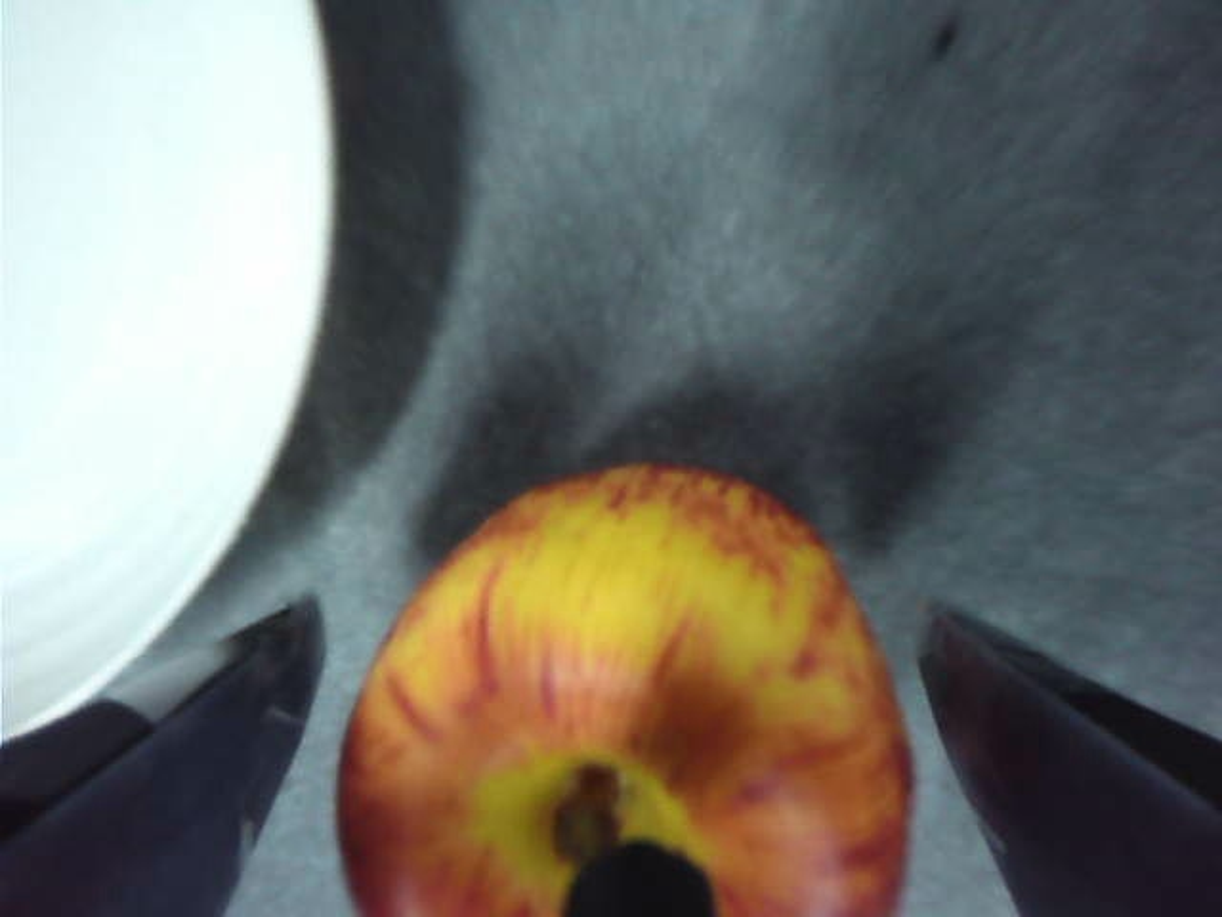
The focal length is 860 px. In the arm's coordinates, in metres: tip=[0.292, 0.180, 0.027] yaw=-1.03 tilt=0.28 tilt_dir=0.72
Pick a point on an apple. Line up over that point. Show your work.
Apple: pixel (621, 686)
Spot straight below the gripper: (625, 622)
Offset right in the picture: about 0.002 m
Offset up in the picture: about 0.007 m (measured parallel to the ground, though from here the point appears below the landing spot)
Picture right, in the arm's axes = (cos(yaw), sin(yaw)) = (cos(-1.03), sin(-1.03)) = (0.515, -0.857)
Picture up, in the arm's axes = (-sin(yaw), cos(yaw)) = (0.857, 0.515)
Move = offset right * picture right + offset up * picture up = 0.002 * (0.515, -0.857) + 0.007 * (0.857, 0.515) = (0.007, 0.002) m
Target = tip + move = (0.292, 0.180) + (0.007, 0.002) = (0.299, 0.182) m
Length of the move = sqrt(0.007^2 + 0.002^2) = 0.007 m
Lined up to begin with (within 0.02 m)? 0.007 < 0.02, so yes
